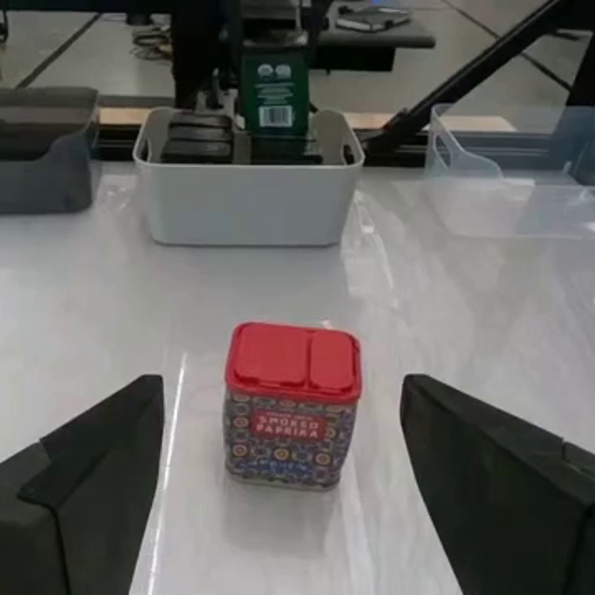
Edge to edge, the red spice tin spans 6 centimetres.
